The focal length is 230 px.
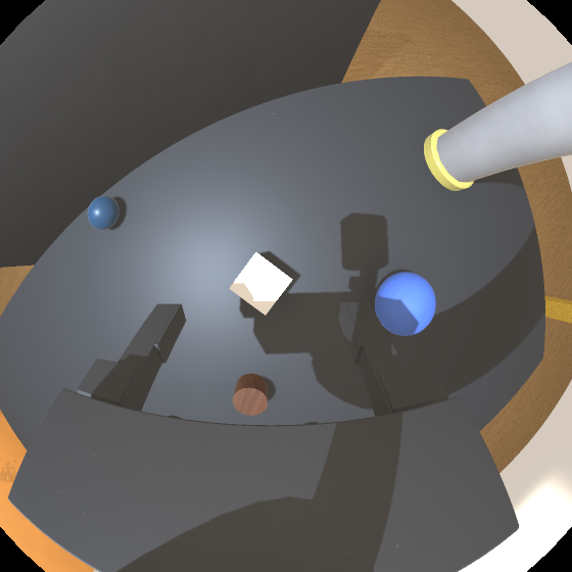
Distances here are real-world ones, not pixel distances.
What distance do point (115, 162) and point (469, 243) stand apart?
34.37 inches

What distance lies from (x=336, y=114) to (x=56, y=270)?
1.408 feet

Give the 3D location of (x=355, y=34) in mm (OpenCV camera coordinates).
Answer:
(197, -709, 353)

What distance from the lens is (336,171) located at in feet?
0.77

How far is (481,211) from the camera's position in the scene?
0.25 metres

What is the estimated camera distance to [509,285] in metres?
0.27

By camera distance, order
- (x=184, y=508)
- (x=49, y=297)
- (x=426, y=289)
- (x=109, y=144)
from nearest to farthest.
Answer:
(x=184, y=508) → (x=426, y=289) → (x=49, y=297) → (x=109, y=144)

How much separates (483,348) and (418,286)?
0.25 metres

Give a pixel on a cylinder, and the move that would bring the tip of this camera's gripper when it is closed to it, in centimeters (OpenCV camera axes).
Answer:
[250, 394], offset (-2.3, 9.8, 10.4)

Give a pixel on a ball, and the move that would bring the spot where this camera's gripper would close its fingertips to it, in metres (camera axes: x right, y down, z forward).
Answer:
(404, 303), offset (0.121, 0.003, 0.076)

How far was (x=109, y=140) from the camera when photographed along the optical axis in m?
0.40

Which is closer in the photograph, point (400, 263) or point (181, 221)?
point (181, 221)

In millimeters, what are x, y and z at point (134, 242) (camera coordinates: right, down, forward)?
(-173, -50, 224)

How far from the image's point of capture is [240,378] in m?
0.24

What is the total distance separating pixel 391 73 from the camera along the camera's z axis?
1.00 m

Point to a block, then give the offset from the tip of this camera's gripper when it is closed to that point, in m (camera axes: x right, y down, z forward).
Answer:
[260,283], offset (-0.009, -0.016, 0.085)

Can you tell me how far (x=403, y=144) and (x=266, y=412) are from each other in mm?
382

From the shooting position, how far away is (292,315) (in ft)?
0.81

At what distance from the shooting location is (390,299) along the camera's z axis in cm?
20.1
